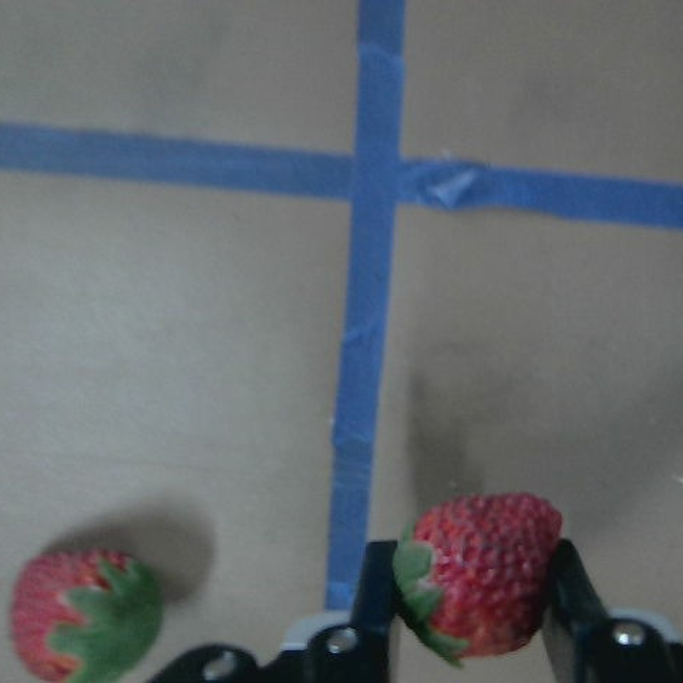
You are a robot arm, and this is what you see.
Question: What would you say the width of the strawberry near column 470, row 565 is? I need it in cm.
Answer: I'd put it at 2.9 centimetres.

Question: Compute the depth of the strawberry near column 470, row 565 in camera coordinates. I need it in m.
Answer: Its depth is about 0.124 metres.

